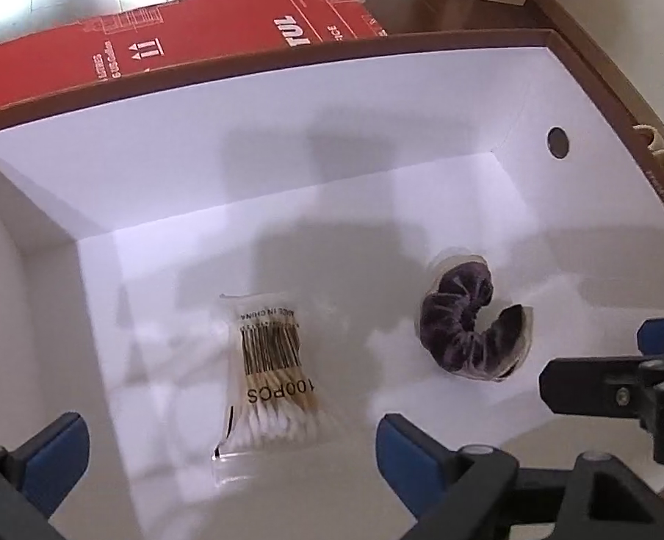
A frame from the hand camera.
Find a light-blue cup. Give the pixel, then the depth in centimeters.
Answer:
Not in this picture
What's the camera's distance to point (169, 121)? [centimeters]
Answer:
25.2 cm
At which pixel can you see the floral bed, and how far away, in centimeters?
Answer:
Not in the image
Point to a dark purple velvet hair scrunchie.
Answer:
(468, 328)
